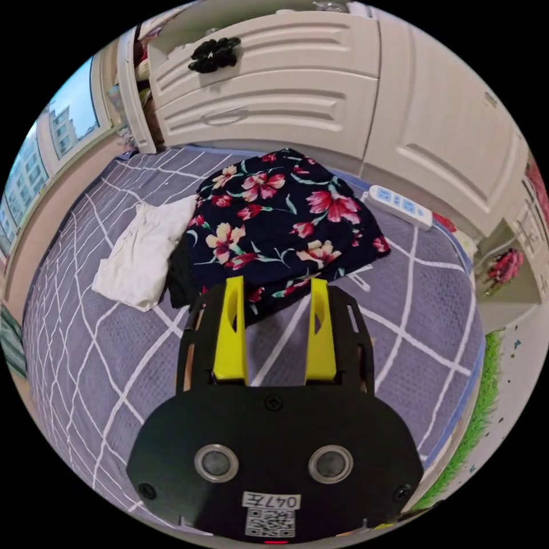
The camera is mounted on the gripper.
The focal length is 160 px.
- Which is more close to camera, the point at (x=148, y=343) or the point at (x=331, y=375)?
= point at (x=331, y=375)
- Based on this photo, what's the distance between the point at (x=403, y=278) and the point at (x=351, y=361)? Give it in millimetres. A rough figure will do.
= 266
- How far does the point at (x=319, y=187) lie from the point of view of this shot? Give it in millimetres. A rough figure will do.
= 236
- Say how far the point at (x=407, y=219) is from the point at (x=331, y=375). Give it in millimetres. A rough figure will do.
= 409
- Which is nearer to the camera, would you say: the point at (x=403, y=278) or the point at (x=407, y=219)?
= point at (x=403, y=278)
